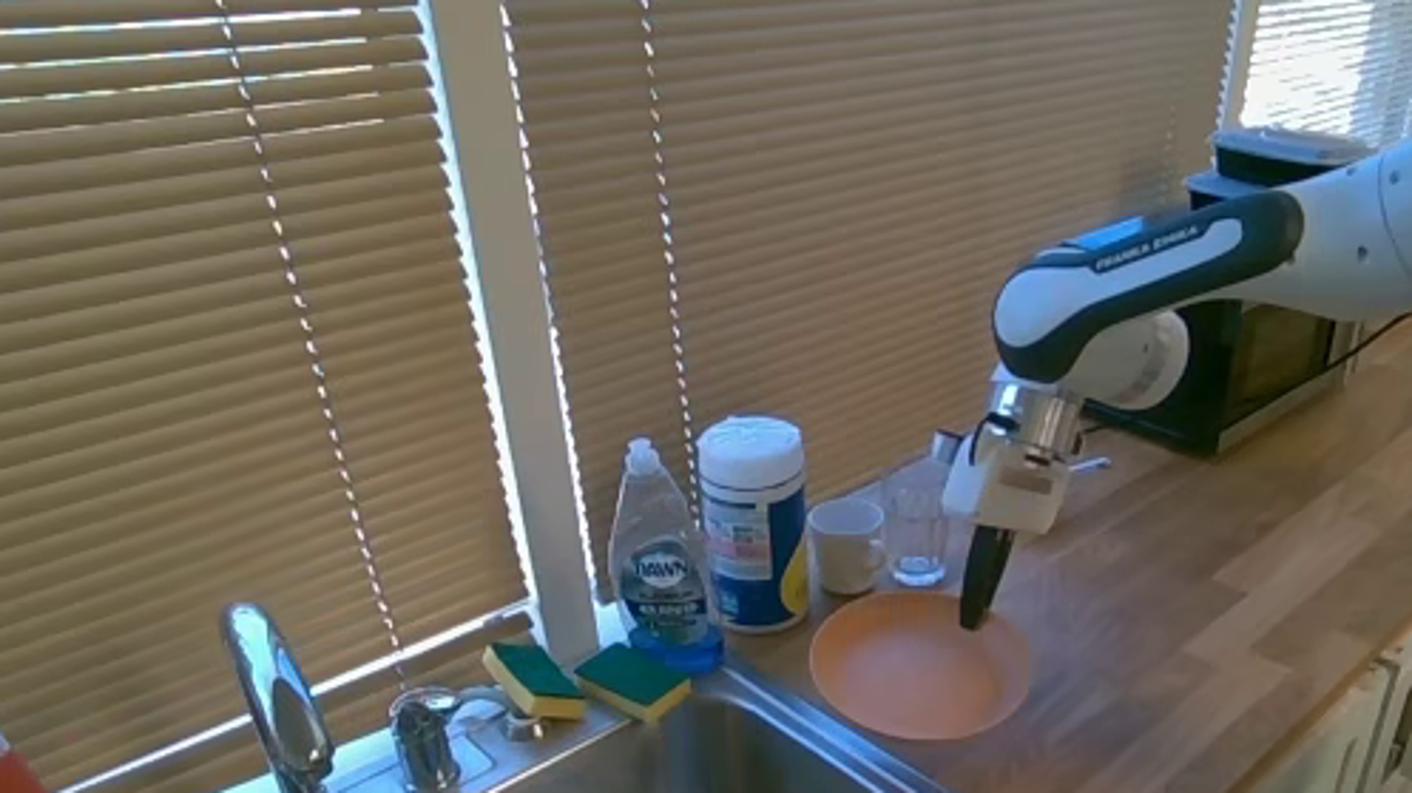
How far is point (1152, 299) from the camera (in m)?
0.814
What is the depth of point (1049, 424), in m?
0.998
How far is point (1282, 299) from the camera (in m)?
0.790
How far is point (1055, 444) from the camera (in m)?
1.007
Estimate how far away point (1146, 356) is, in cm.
91.2
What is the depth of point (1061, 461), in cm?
106.3
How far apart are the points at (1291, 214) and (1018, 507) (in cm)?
36.1
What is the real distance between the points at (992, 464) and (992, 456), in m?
0.008
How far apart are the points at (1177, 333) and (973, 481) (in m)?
0.204
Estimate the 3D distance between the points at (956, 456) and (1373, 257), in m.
0.353
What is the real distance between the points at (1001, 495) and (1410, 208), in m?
0.391
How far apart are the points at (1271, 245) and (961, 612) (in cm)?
43.1
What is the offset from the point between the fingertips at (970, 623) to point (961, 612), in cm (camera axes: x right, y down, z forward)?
-0.8, -1.1, -0.5
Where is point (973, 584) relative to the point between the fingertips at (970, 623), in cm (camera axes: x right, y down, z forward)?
0.1, -3.7, -1.6
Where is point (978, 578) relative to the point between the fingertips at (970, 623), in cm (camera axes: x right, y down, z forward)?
0.6, -4.3, -2.0
